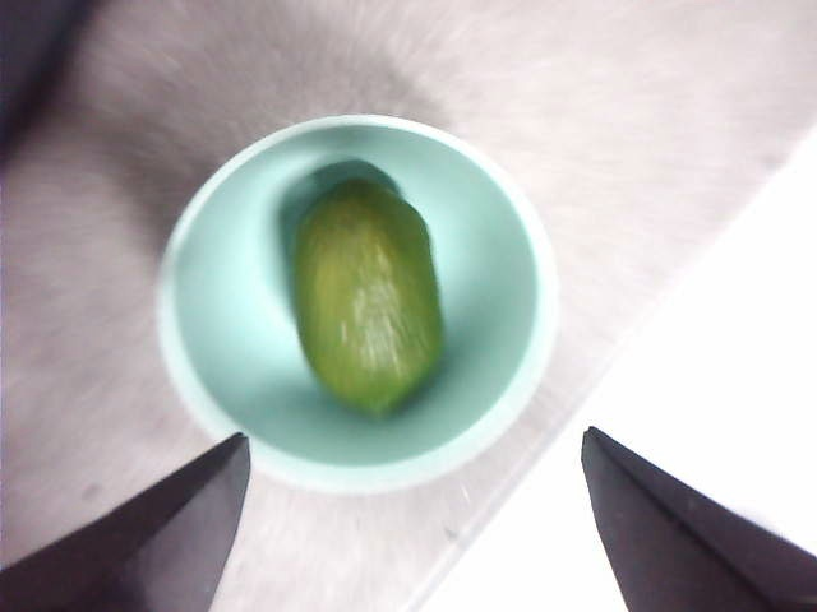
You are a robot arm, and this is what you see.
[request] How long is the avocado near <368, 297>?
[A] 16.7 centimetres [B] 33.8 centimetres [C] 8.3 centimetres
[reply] C
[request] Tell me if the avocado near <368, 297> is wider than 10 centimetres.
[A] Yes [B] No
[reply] B
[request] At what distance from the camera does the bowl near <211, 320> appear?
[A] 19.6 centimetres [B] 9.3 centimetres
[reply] A
